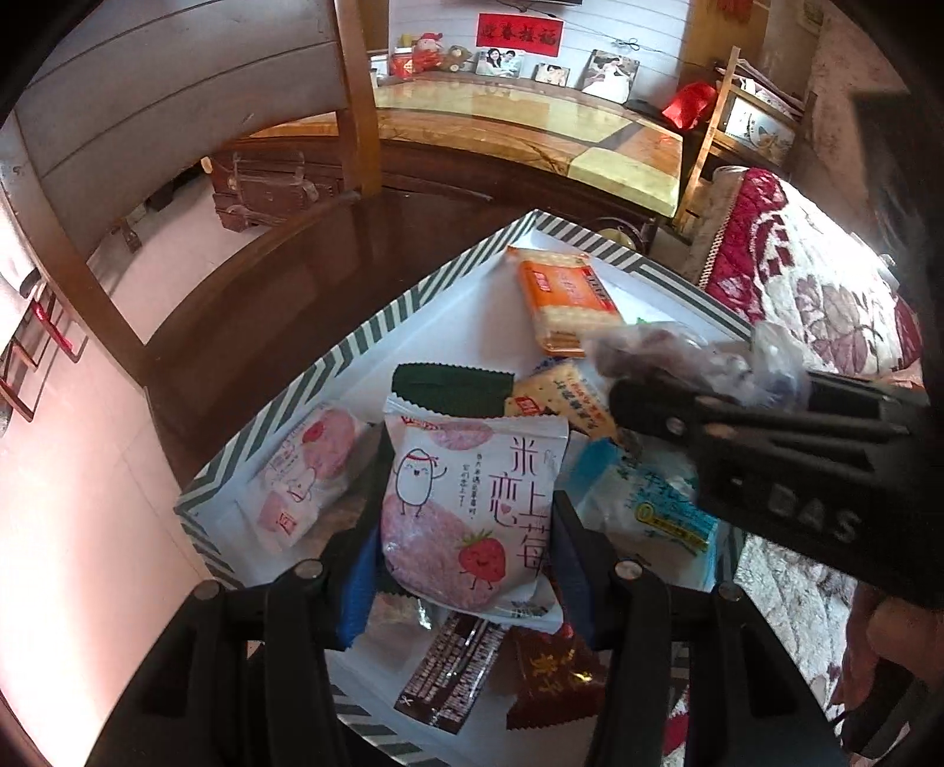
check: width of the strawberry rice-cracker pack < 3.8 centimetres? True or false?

false

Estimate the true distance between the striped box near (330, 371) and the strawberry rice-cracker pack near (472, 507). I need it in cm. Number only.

11.8

